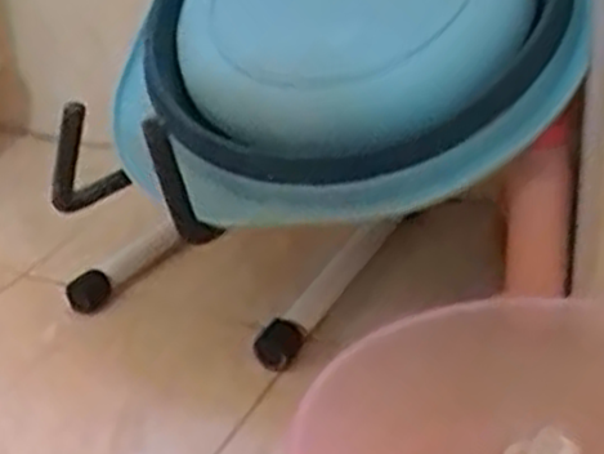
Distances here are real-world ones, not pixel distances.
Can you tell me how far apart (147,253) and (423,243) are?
26.8 centimetres

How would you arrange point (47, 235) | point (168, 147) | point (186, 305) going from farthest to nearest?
point (47, 235), point (186, 305), point (168, 147)

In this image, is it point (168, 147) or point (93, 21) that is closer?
point (168, 147)

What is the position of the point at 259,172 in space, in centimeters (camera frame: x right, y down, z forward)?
(-3.1, -4.0, 72.0)

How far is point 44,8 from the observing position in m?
1.14

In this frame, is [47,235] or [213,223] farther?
[47,235]

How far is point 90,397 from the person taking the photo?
2.493 ft

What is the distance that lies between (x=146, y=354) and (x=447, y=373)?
0.25 meters

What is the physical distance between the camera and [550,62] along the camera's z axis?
0.67 metres

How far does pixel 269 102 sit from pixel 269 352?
195 millimetres

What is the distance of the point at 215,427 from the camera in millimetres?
736

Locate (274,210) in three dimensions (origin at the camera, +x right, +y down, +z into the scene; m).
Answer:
(-0.020, -0.012, 0.712)

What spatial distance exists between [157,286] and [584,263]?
0.38m

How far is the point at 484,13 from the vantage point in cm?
72.8

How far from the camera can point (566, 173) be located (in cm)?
72.1

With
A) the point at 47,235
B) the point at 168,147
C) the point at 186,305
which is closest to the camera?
the point at 168,147

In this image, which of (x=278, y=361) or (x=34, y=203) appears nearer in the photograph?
(x=278, y=361)

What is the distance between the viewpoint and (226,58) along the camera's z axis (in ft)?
2.50

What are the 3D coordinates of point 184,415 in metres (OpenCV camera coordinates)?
(-0.088, 0.142, 0.749)

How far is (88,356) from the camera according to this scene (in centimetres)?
81.4

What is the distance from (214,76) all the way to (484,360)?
30.2cm

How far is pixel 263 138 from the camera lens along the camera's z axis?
0.74m

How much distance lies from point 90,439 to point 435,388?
262 millimetres
